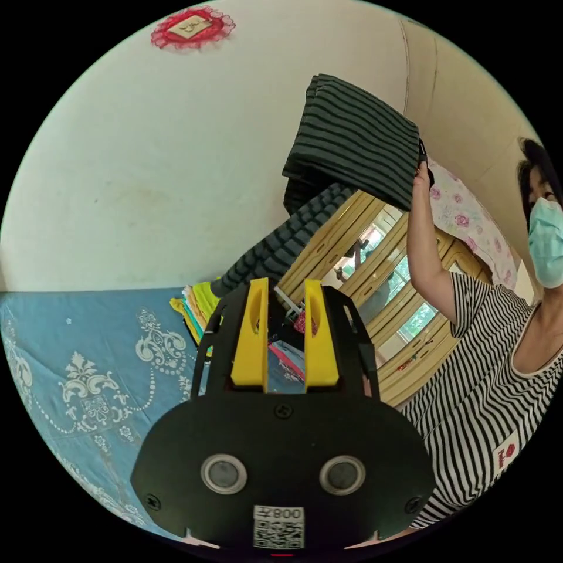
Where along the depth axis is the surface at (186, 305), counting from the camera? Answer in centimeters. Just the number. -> 70.1
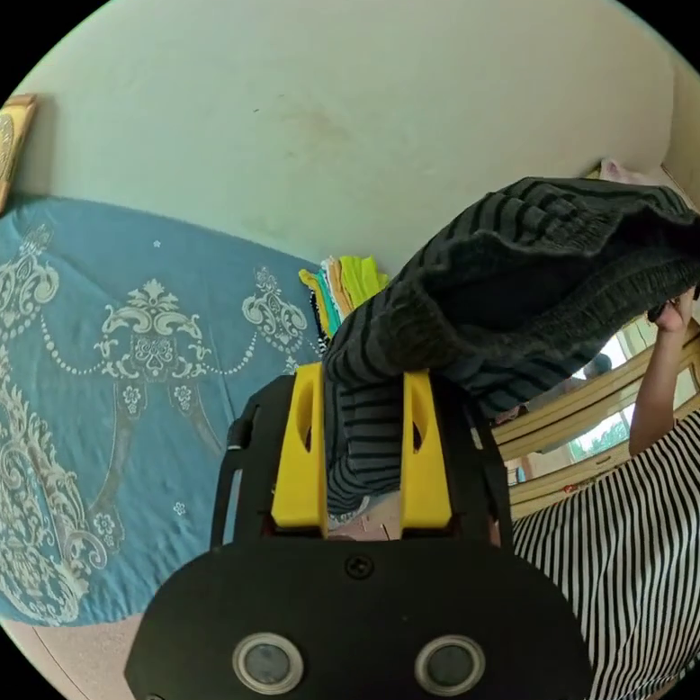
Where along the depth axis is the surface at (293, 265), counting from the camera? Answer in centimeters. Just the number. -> 109.3
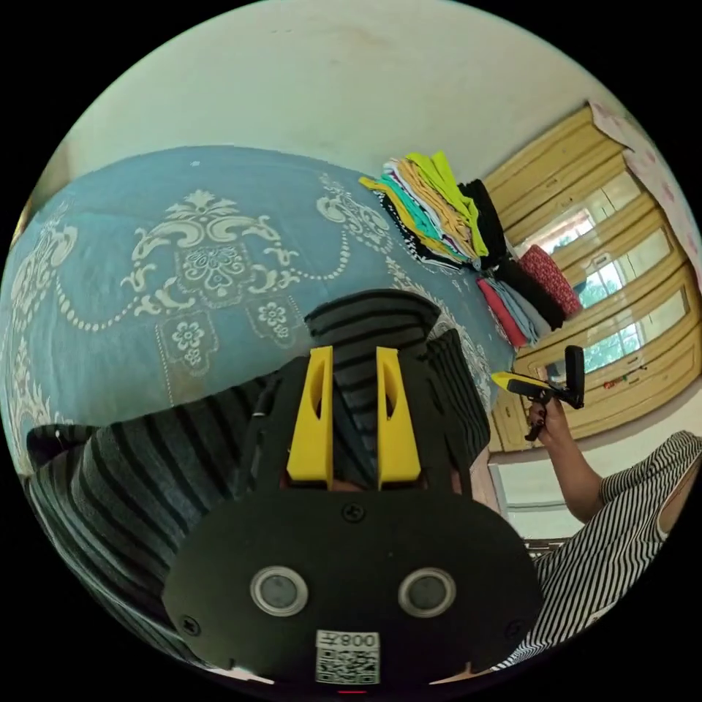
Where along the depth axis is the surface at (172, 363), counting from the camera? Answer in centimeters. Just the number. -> 18.8
